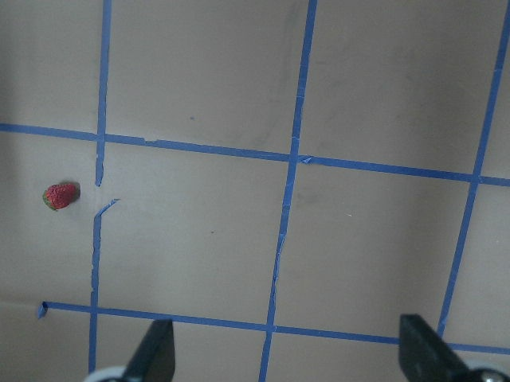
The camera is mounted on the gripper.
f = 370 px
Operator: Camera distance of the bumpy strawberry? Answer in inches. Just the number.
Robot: 17.9
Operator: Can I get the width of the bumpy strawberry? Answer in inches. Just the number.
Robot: 1.6
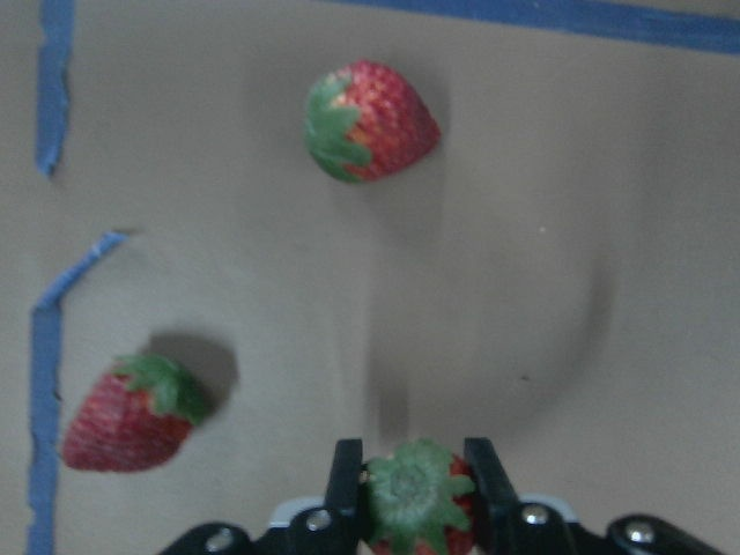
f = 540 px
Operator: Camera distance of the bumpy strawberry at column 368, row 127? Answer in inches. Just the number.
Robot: 5.2
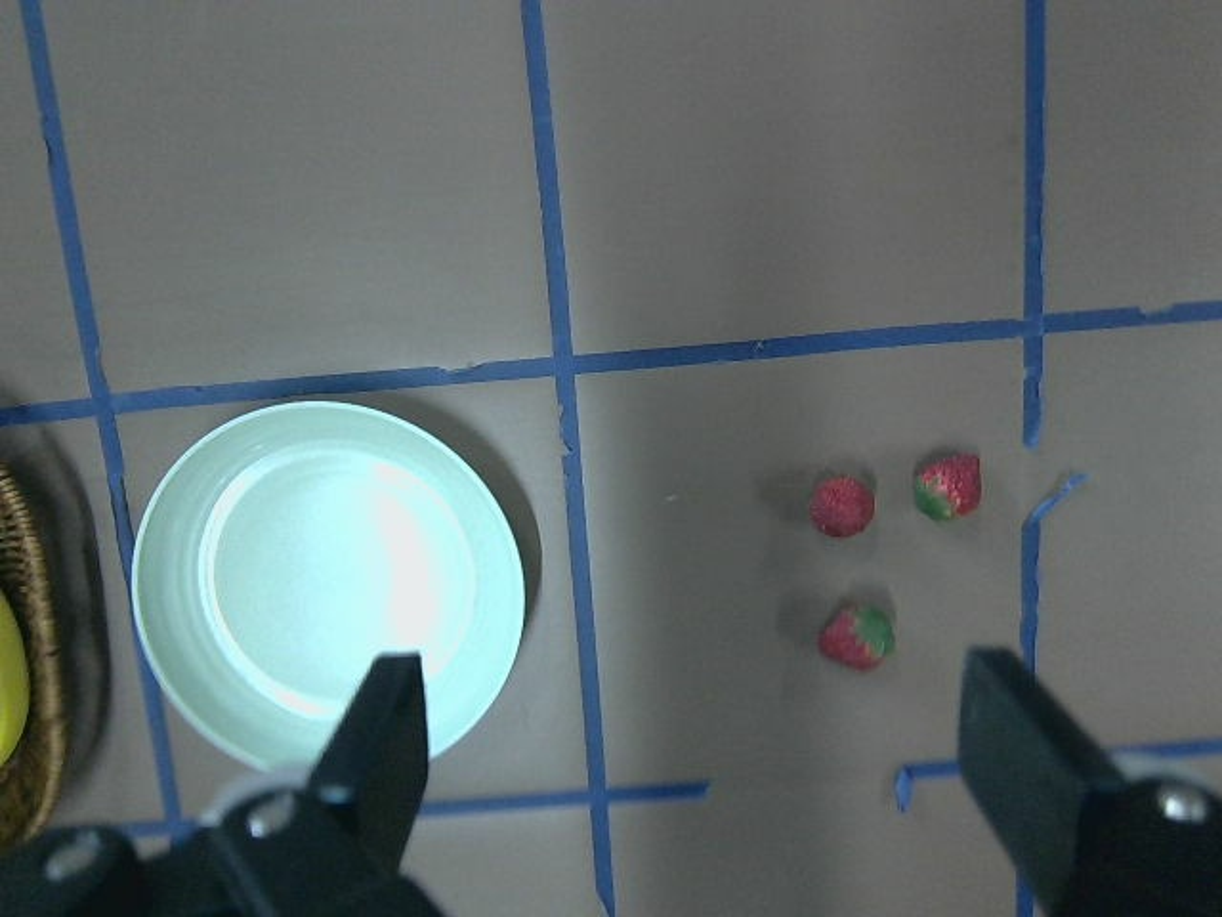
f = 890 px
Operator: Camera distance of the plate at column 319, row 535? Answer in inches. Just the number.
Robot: 18.3
